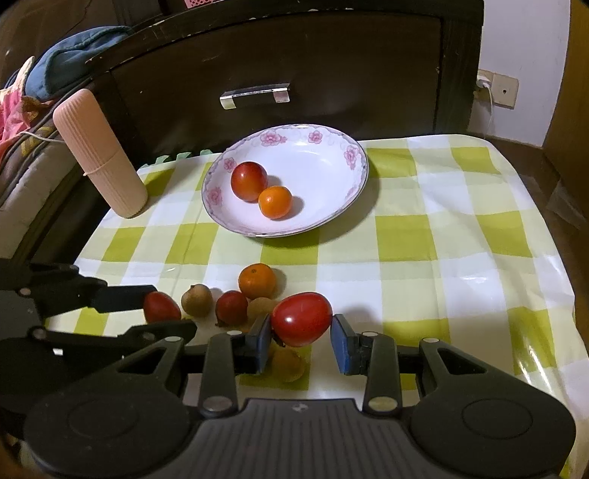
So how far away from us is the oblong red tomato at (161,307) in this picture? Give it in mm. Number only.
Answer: 175
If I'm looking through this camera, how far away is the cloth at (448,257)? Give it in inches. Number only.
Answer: 9.3
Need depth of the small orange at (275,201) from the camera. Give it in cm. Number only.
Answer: 27.9
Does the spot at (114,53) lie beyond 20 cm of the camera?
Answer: yes
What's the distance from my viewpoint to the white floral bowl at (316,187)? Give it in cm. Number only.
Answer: 31.6
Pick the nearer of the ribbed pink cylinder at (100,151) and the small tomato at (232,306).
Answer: small tomato
